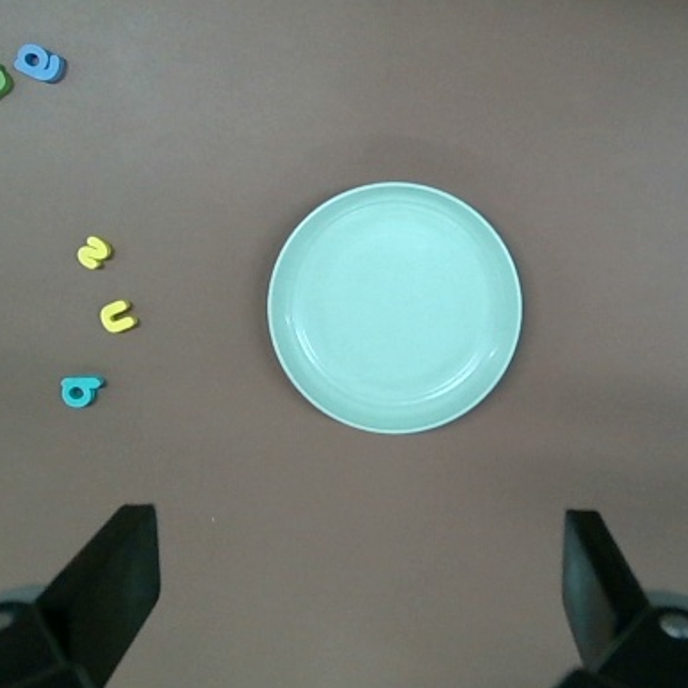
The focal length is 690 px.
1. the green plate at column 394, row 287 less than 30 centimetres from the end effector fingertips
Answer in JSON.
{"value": false}
